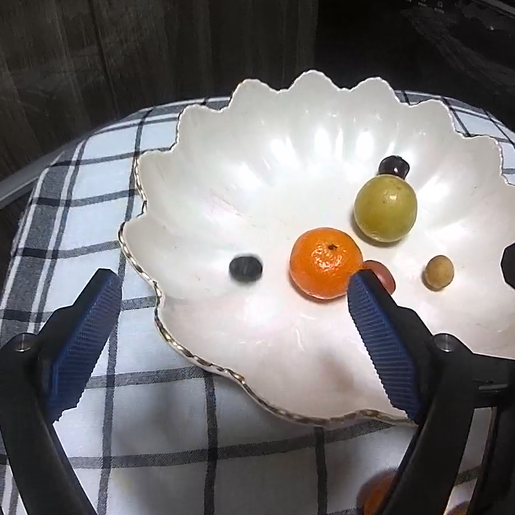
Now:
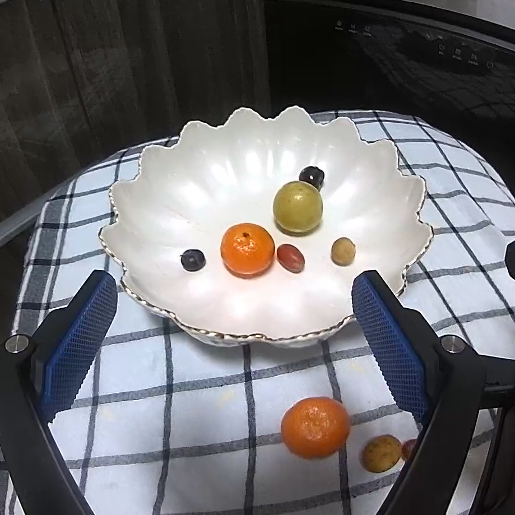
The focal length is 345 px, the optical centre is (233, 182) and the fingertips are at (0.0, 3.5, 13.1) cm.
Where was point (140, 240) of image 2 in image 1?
[175, 237]
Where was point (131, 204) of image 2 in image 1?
[165, 186]
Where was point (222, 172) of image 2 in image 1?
[284, 151]
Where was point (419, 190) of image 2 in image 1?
out of view
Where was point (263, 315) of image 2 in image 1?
[342, 358]
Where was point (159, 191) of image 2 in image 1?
[202, 169]
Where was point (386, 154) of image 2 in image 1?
[489, 154]
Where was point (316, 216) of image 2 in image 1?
[410, 224]
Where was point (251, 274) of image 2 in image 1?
[329, 298]
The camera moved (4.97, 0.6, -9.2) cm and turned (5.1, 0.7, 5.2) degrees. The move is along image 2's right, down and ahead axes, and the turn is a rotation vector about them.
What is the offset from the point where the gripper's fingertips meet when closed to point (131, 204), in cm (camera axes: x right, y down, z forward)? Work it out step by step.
Match in image 1: (165, 186)
Lens distortion: too large to triangulate
Depth by eye ≈ 32.2 cm
Right of the camera ≈ -9.8 cm
Down from the camera ≈ 2.2 cm
From the fingertips = (right, down, depth) - fingertips = (-9.8, 2.2, 32.2) - (0.0, 3.5, 13.1) = (-9.8, -1.3, 19.1) cm
Would closing now pinch that exact spot? no
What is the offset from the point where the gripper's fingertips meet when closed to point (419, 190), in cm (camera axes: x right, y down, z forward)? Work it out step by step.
Match in image 1: out of view, so can't triangulate
Depth by eye ≈ 27.1 cm
Right of the camera ≈ 16.2 cm
Down from the camera ≈ 0.8 cm
From the fingertips = (right, down, depth) - fingertips = (16.2, 0.8, 27.1) - (0.0, 3.5, 13.1) = (16.2, -2.7, 14.0) cm
Would closing now pinch that exact spot? no
